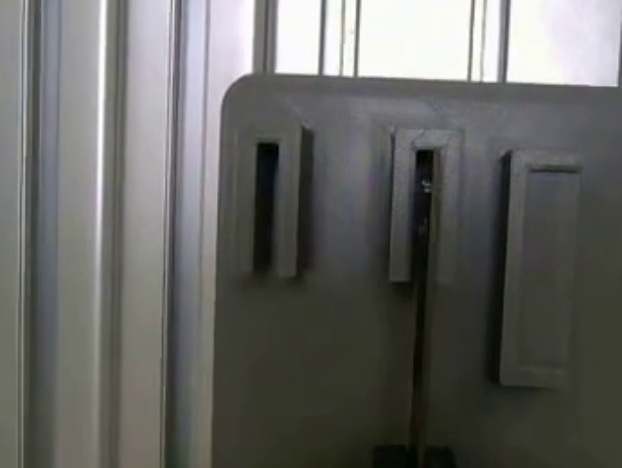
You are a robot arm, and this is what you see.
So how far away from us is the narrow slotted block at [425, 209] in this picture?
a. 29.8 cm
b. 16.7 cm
b
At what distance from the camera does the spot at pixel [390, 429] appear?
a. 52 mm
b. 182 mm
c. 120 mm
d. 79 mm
b
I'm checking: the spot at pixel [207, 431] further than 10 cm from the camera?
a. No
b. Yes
b
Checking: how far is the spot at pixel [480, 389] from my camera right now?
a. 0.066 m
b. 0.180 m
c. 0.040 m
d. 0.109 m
b
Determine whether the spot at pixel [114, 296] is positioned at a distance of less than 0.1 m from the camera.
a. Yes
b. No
b
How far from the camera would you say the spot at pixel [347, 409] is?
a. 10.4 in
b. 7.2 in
b
